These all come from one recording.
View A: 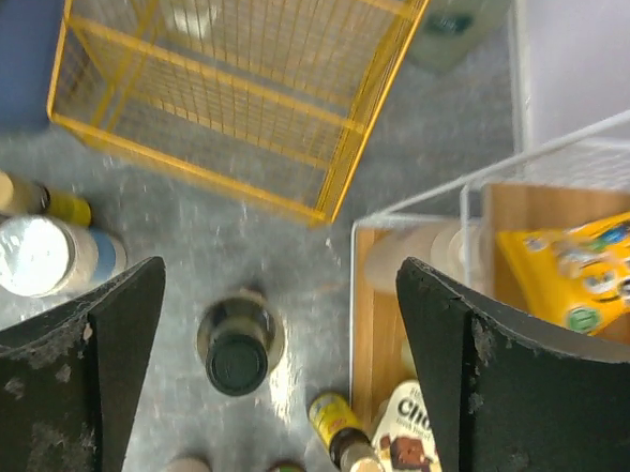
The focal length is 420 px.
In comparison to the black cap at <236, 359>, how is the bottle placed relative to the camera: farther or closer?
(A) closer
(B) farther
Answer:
B
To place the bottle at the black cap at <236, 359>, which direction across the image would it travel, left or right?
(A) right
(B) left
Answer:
B
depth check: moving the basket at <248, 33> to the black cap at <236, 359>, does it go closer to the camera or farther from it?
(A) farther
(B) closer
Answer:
B
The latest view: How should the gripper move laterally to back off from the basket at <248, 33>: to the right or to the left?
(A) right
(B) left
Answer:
A
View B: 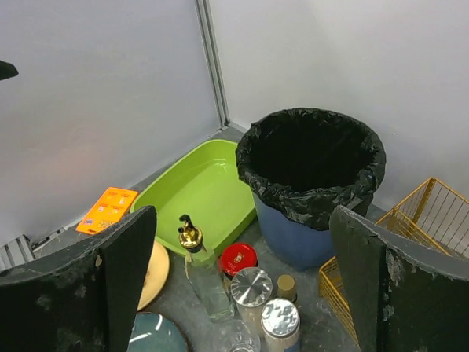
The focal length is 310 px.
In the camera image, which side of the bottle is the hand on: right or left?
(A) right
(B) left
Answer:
A
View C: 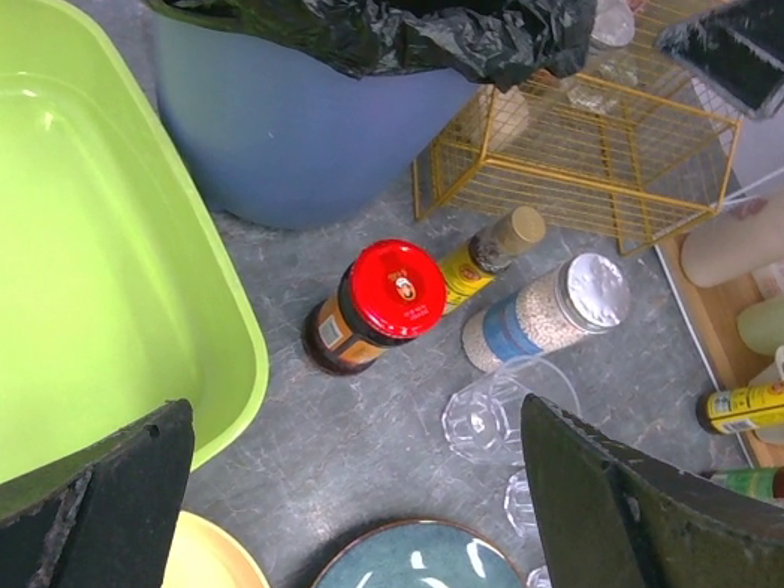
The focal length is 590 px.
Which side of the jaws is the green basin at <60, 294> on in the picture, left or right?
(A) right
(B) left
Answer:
B
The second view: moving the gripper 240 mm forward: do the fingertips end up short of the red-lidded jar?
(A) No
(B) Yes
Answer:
A
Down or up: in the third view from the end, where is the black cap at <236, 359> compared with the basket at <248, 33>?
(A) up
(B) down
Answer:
B
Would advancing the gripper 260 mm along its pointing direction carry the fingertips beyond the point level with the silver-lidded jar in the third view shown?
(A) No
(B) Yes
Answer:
B
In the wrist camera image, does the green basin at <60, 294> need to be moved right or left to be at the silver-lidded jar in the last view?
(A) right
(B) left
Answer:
A
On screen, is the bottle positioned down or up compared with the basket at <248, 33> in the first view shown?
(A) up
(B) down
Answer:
B
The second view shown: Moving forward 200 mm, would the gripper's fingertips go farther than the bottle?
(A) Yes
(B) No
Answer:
A
